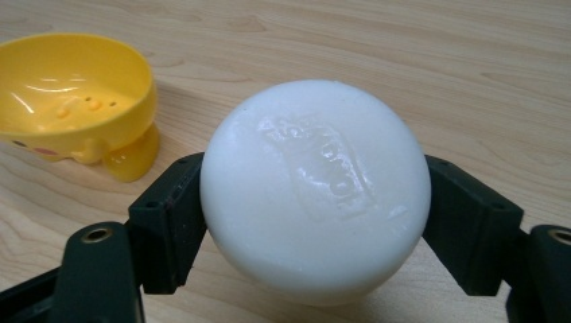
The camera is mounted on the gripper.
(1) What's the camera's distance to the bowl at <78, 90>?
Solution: 0.193 meters.
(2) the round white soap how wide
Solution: Looks like 0.054 meters.
